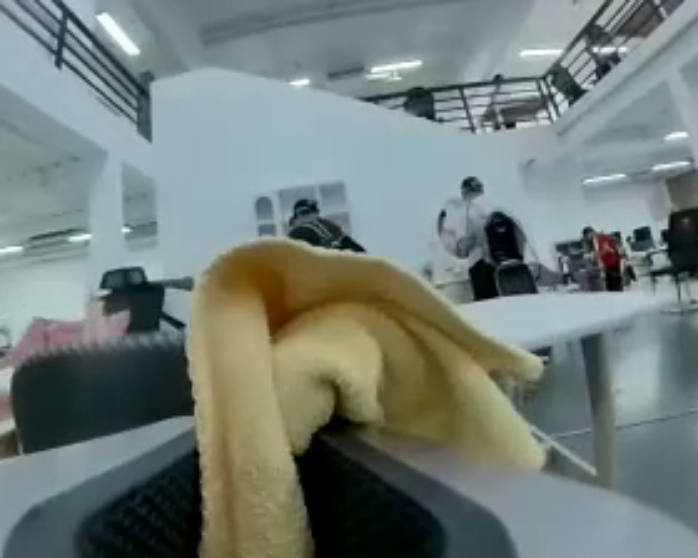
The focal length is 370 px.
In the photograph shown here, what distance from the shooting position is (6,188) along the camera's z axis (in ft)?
10.995

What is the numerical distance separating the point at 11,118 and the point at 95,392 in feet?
10.467

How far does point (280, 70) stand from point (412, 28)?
2.986 m

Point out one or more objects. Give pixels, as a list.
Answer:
- cloth [267,454]

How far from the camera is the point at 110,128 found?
9.669 feet

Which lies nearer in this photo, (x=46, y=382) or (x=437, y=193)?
(x=46, y=382)

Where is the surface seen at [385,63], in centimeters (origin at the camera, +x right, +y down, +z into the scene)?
(98.0, -490.2, 790.7)

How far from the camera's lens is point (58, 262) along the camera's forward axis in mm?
5346

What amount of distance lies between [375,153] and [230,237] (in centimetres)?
174.0

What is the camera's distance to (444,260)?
3.822m

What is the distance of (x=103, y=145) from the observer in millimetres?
2804

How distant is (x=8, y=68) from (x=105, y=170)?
52.81 inches

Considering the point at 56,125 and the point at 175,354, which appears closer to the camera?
the point at 175,354

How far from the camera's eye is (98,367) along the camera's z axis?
0.230m

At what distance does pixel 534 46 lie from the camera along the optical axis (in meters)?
7.330

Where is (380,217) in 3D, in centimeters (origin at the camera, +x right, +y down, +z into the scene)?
(31.9, -60.3, 376.7)

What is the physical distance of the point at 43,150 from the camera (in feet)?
9.490

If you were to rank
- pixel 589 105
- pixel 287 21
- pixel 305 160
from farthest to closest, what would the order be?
pixel 287 21, pixel 589 105, pixel 305 160
